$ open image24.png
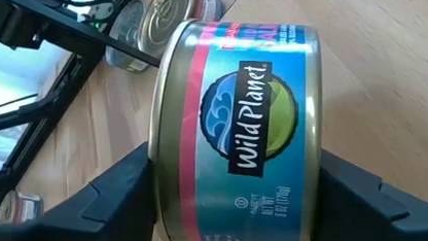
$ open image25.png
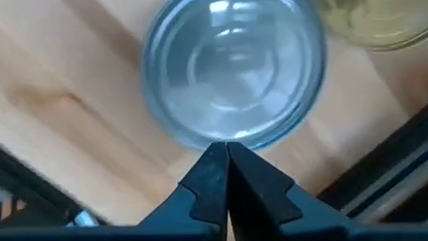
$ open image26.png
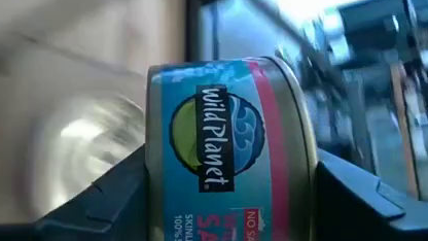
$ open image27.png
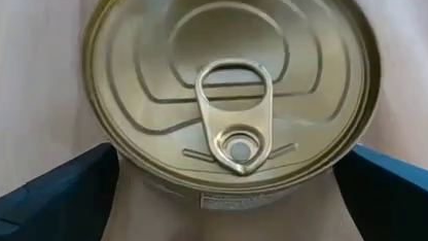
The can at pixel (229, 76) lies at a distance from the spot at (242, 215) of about 47 millimeters.
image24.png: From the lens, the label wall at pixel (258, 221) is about 89 millimeters away.
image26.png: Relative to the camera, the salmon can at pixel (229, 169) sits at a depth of 87 millimeters.
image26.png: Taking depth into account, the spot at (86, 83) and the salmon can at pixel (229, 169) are 229 millimeters apart.
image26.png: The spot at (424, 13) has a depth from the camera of 2746 millimeters.
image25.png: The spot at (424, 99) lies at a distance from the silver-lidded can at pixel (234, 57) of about 129 millimeters.
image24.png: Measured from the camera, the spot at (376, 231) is 65 millimeters away.
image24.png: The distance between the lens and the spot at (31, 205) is 525 millimeters.
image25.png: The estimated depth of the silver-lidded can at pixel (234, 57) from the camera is 180 millimeters.
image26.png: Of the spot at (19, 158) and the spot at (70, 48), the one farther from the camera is the spot at (70, 48).
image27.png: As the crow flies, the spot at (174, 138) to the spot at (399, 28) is 116 millimeters.
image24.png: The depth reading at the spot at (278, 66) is 88 millimeters.
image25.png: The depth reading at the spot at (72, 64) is 168 millimeters.
